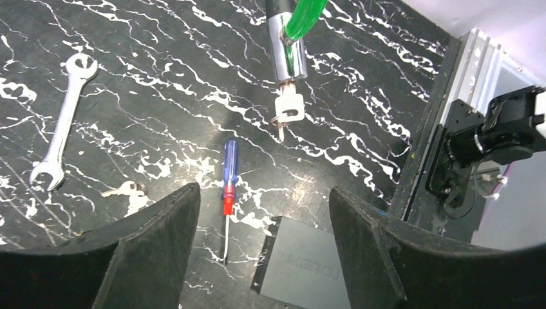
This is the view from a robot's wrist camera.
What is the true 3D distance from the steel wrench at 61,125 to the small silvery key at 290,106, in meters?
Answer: 0.321m.
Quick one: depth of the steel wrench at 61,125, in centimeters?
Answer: 34.5cm.
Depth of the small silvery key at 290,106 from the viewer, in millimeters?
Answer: 174mm.
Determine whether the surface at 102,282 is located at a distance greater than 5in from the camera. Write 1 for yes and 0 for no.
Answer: 0
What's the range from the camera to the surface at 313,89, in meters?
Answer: 0.453m.
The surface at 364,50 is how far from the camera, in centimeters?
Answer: 50.1cm.
